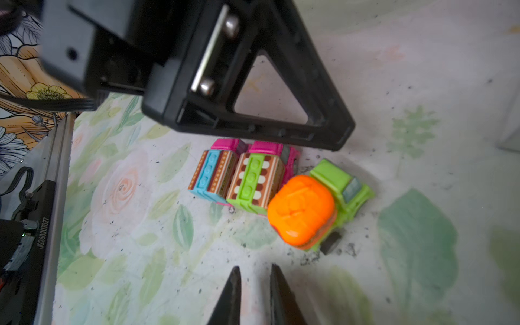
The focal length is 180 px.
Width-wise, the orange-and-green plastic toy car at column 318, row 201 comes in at 35 mm.
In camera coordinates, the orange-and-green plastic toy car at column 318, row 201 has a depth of 79 mm.
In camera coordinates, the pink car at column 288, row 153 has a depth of 111 mm.
